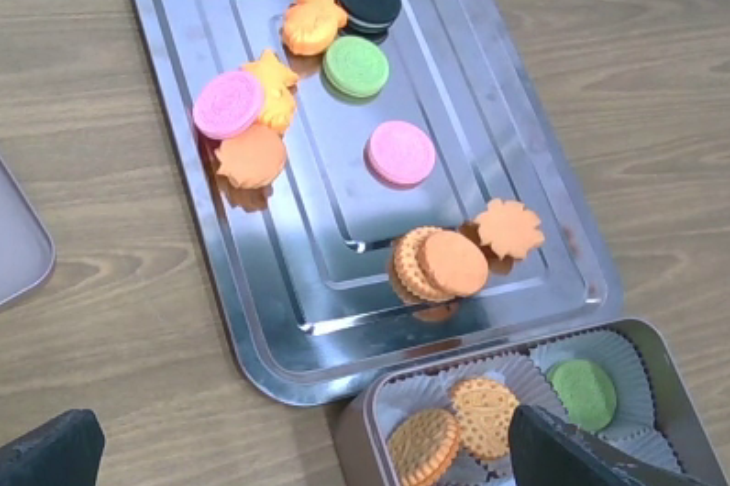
> If the arm adds an item to the right end of the row formed by the orange flower cookie seen at <314, 22> and the round orange cookie seen at <485, 404>, which one does it go next to, the round orange cookie seen at <485, 404> or the orange flower cookie seen at <314, 22>?
The round orange cookie.
> Moving the round orange cookie seen at <485, 404> only sideways to close the gap with the orange flower cookie seen at <314, 22>, does it go right or left?
Left.
